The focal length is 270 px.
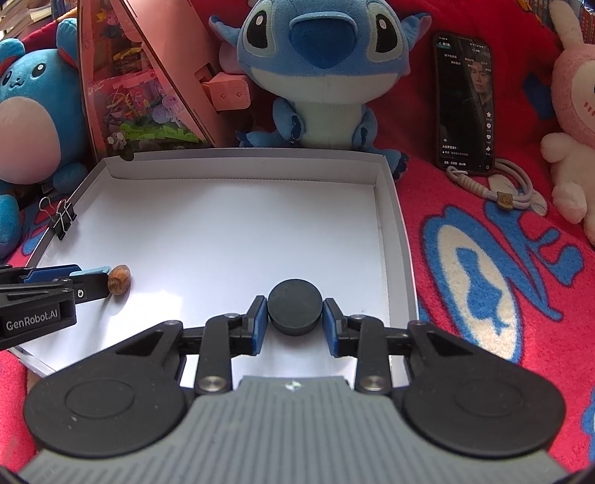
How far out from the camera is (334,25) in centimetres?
14.7

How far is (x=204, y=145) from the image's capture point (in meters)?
0.25

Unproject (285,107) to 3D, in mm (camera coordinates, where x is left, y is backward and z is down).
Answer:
(7, -228, -115)

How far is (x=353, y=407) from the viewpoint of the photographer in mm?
49

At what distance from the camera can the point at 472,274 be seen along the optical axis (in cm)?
18.2

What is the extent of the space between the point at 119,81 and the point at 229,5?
14.5cm

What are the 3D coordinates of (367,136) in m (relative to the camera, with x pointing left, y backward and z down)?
(-0.067, -0.233, -0.090)

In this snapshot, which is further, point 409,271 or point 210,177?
point 210,177

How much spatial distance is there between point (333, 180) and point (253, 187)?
73 millimetres

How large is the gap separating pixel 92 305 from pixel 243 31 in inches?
10.06

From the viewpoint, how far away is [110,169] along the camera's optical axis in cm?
26.2

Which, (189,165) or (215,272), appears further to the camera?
(189,165)

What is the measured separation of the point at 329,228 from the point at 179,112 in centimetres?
17.1

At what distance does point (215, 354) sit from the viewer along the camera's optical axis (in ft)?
0.23

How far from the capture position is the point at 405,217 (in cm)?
22.4

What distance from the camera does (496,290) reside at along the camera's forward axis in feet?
0.56

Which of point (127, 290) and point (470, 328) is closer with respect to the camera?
point (470, 328)

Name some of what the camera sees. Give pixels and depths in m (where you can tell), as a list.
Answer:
- black round puck (294, 312): 0.146 m
- Stitch plush (319, 67): 0.174 m
- phone (464, 104): 0.240 m
- pink bunny plush (572, 130)
